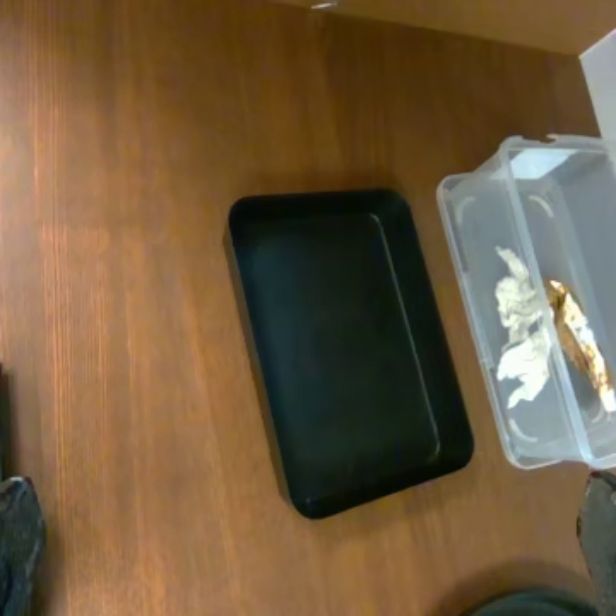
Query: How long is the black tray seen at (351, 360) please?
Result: Roughly 28.3 cm at its longest.
